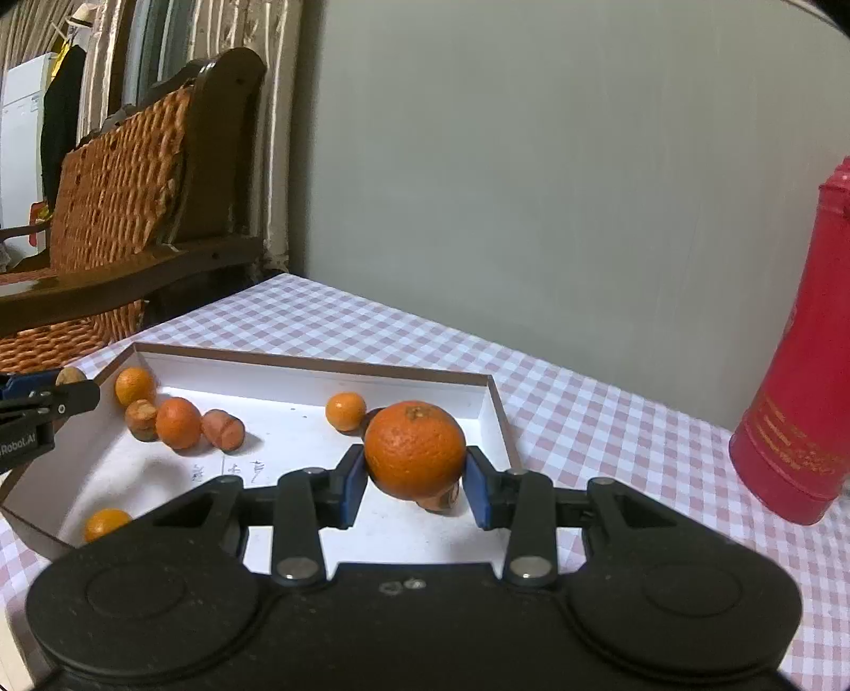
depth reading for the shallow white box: 8.8 inches.
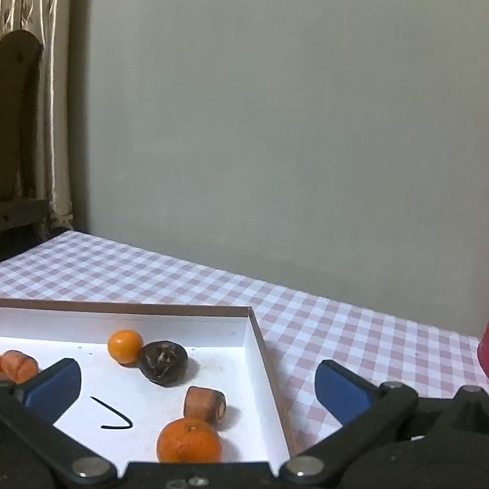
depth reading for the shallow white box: 13.4 inches.
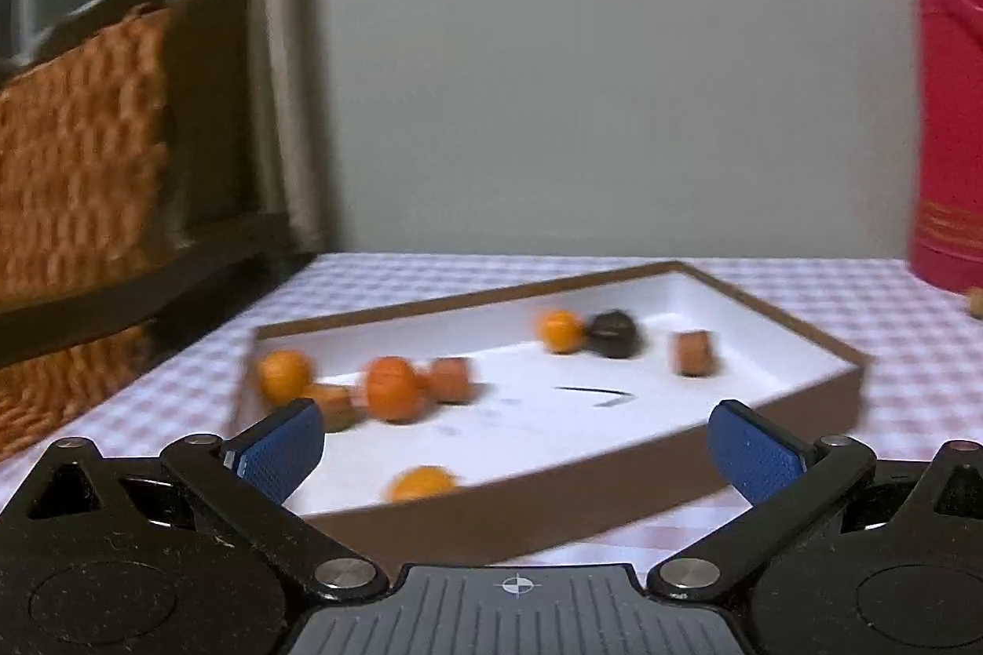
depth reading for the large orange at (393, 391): 12.8 inches.
